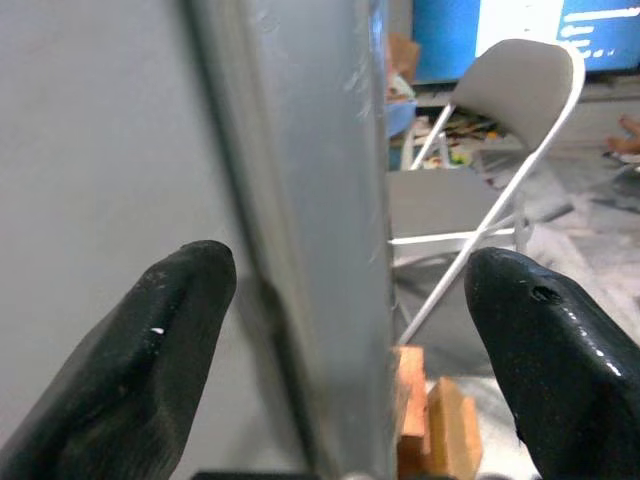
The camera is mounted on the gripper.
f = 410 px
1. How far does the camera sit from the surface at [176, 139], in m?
The camera is 0.110 m from the surface at [176, 139].
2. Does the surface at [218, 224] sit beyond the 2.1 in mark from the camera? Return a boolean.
true
